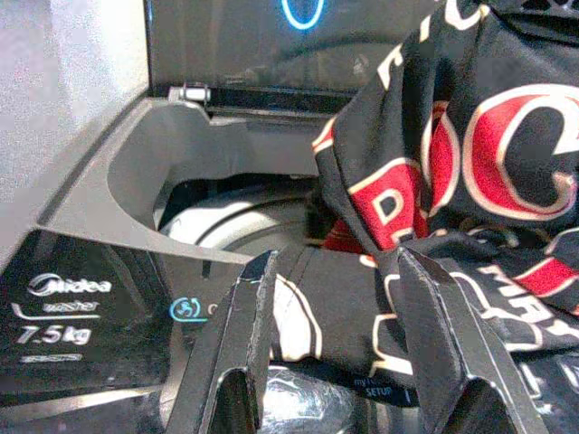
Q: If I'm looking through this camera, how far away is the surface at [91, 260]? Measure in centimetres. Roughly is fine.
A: 17
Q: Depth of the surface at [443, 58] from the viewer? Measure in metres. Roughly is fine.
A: 0.18
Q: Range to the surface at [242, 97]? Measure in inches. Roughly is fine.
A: 16
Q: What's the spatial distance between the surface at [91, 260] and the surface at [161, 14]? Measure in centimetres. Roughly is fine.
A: 31
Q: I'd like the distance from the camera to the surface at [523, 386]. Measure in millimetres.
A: 64
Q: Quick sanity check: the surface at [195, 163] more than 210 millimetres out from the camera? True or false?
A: true
